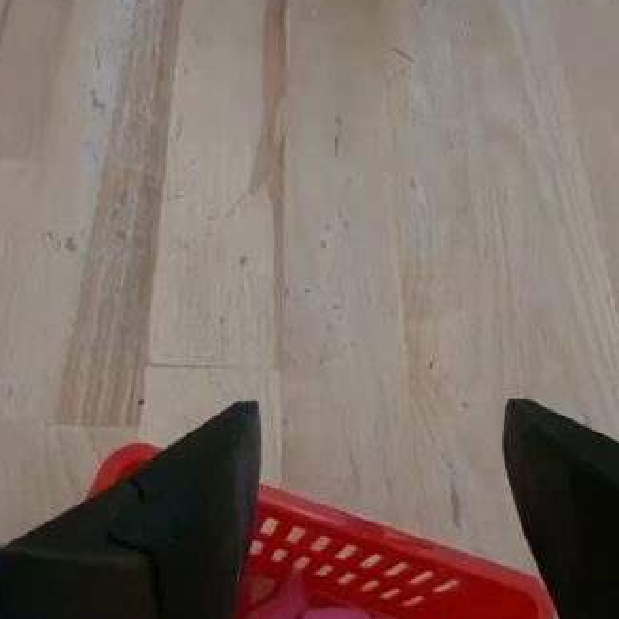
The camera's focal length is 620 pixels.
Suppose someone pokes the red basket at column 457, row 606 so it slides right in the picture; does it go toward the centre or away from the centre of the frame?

Away from the centre

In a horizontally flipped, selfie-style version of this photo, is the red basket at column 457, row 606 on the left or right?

Left

